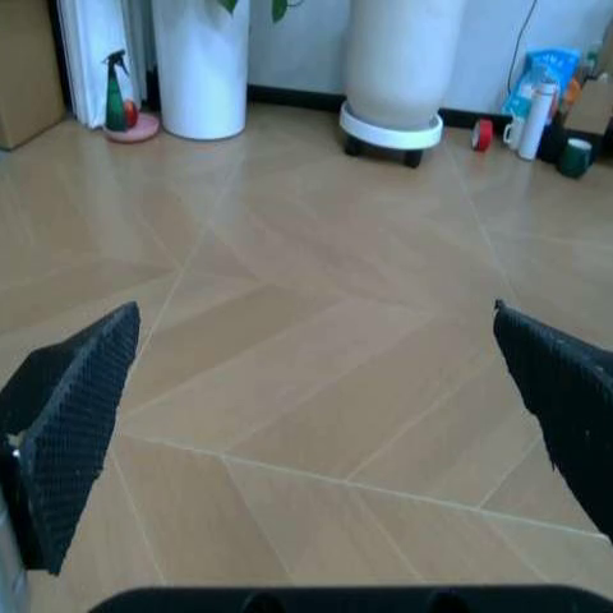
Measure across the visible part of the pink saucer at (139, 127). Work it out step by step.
True size ≈ 20.6 cm
Edge pixels: (110, 140), (157, 120)
Apparent size = √((157 - 110)² + (140 - 120)²) = 51 px
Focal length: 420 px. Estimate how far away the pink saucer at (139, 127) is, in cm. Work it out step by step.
Depth = focal length × true size / apparent size = 420 × 20.6 / 51 = 169.6 cm
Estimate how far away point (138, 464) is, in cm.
65.3
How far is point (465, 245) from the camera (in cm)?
117.4
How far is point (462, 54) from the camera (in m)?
1.794
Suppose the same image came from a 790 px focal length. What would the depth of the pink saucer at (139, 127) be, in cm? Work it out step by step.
Depth = focal length × true size / apparent size = 790 × 20.6 / 51 = 319.1 cm
